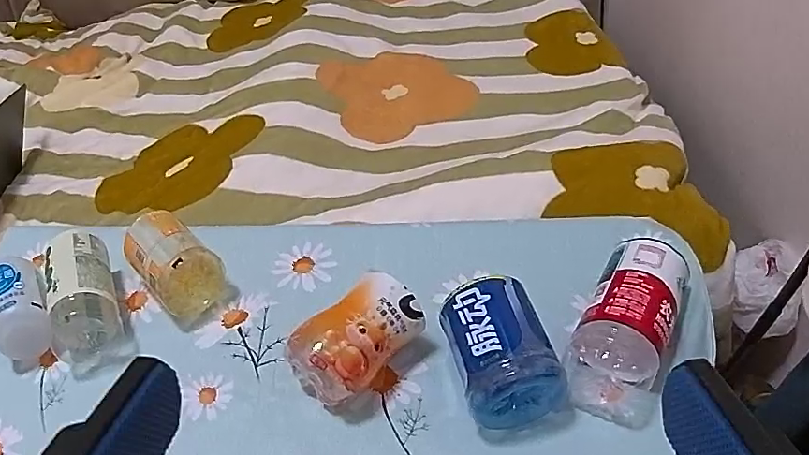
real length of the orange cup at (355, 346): 9.6 cm.
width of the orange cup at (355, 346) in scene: 5.3 cm.
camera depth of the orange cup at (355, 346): 35.6 cm.
